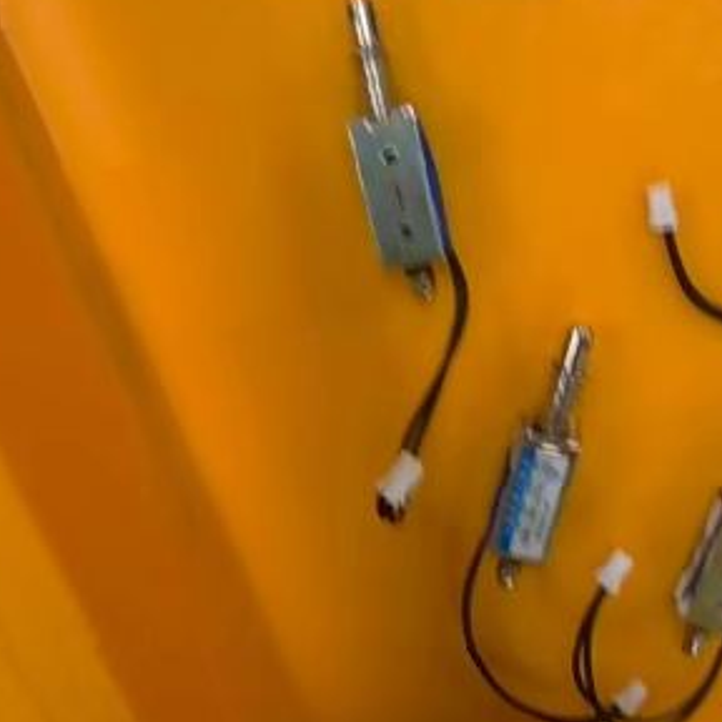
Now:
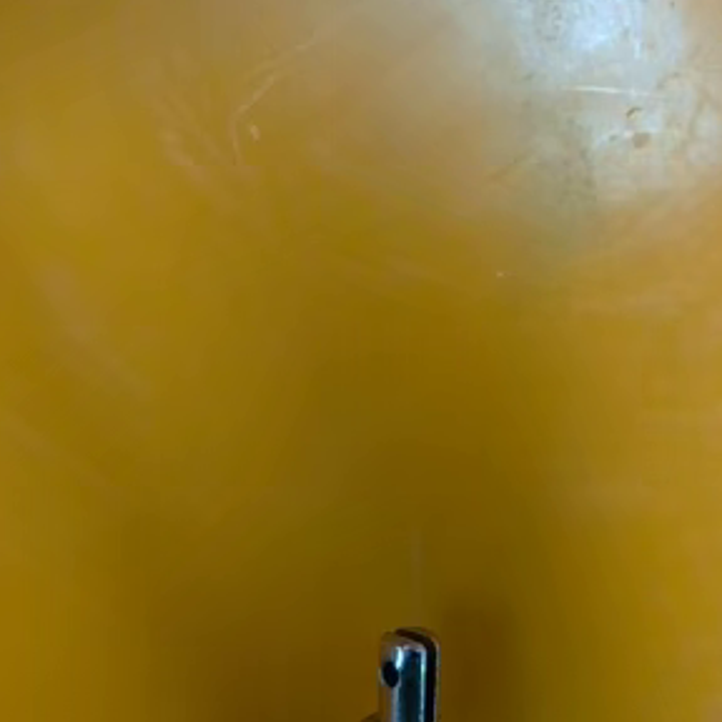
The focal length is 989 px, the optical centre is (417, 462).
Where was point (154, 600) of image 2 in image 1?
out of view
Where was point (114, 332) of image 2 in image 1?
out of view
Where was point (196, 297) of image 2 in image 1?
out of view
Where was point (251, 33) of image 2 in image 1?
out of view
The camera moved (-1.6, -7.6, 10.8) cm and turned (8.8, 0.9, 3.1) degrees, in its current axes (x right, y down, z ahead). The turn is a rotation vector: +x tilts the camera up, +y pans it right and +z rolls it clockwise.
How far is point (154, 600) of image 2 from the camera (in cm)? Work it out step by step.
Same point in image 1: out of view, so can't triangulate
Estimated depth ~ 9.8 cm
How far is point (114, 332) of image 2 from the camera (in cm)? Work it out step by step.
Same point in image 1: out of view, so can't triangulate
Estimated depth ~ 9.2 cm
